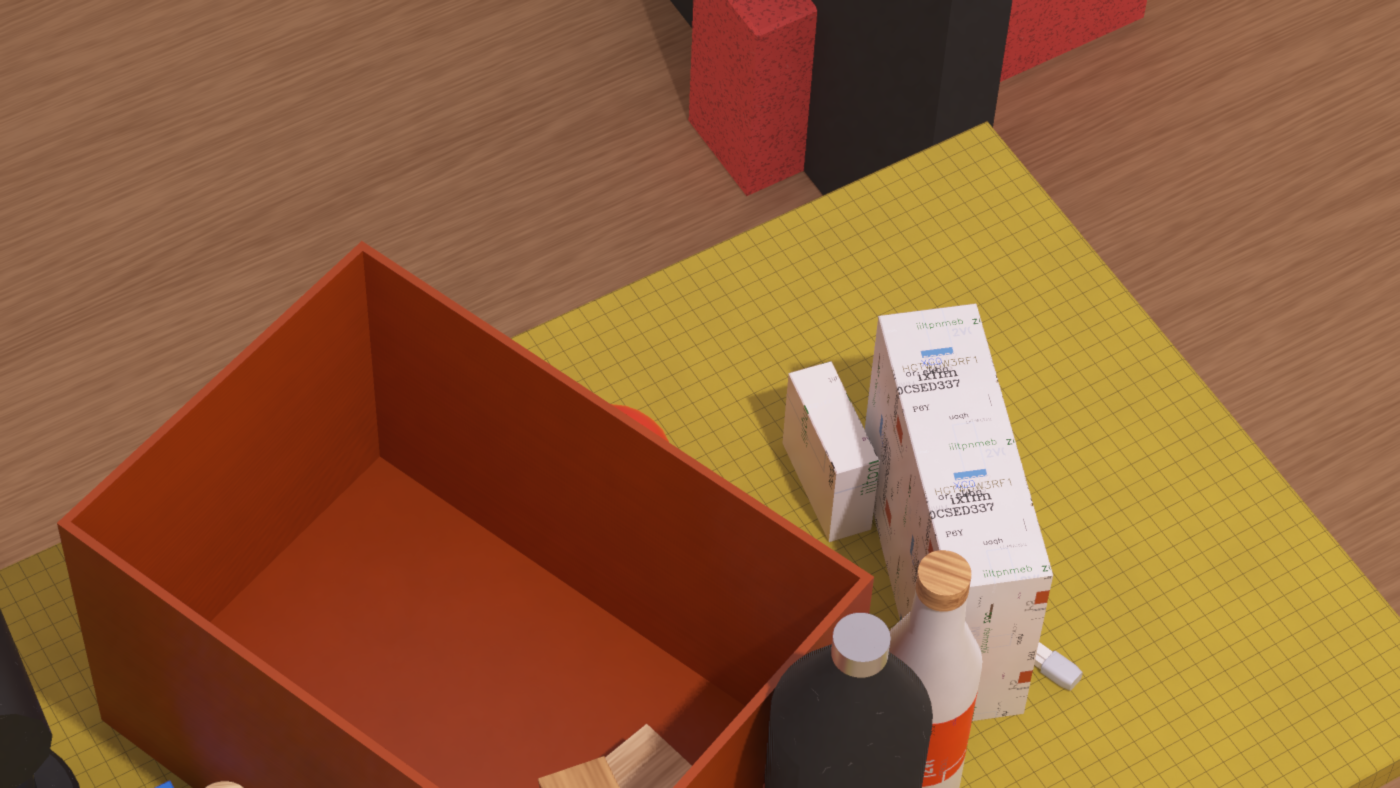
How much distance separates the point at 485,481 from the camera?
2.121 metres

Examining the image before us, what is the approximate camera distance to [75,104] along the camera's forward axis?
3.568m

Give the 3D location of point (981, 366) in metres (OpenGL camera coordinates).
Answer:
(0.171, 0.017, -2.057)

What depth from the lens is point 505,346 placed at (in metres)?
1.985

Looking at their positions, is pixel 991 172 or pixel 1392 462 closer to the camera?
pixel 991 172

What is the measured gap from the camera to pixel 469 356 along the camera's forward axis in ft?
6.636

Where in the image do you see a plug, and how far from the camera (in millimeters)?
(1057, 668), 2108 millimeters

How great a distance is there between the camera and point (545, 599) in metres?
2.137

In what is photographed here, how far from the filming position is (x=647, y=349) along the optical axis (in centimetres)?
225.7

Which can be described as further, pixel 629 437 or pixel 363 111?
pixel 363 111

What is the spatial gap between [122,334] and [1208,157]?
3.762ft

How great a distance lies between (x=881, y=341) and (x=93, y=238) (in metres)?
1.573

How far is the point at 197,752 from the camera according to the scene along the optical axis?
78.97 inches

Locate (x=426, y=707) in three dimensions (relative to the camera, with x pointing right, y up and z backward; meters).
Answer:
(-0.169, -0.194, -2.089)

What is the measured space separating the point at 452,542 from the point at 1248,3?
5.890 ft

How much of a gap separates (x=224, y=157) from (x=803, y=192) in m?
0.606

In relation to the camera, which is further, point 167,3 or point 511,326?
point 167,3

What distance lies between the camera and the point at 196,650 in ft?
6.211
